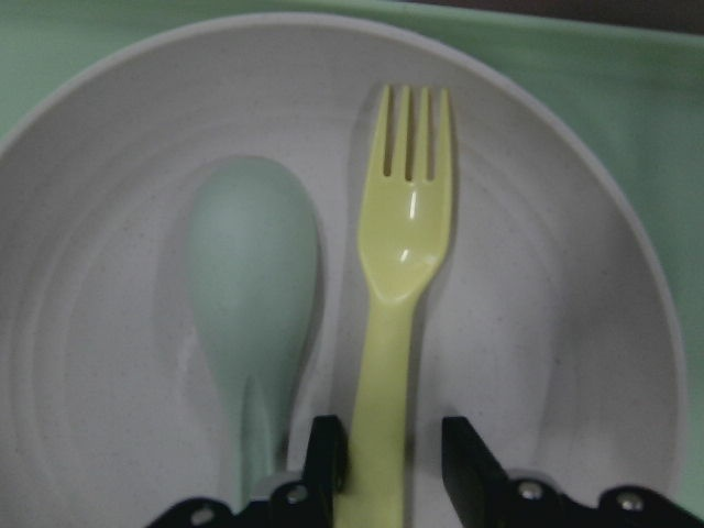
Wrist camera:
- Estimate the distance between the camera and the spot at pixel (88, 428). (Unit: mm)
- Approx. 159 millimetres
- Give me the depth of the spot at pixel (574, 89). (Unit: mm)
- Approx. 146 millimetres
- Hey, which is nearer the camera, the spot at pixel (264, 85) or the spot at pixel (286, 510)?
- The spot at pixel (286, 510)
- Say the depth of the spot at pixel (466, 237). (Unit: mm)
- Approx. 147 millimetres
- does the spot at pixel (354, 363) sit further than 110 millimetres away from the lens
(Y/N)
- Y
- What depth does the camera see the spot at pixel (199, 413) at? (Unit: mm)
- Approx. 156 millimetres
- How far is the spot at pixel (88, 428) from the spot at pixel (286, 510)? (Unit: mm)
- Approx. 86 millimetres
